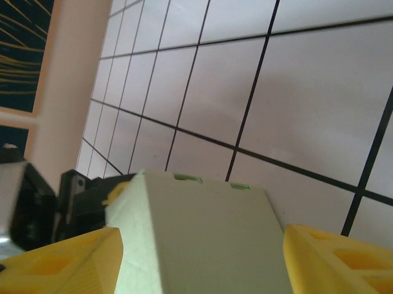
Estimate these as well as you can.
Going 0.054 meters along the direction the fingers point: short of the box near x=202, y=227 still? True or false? false
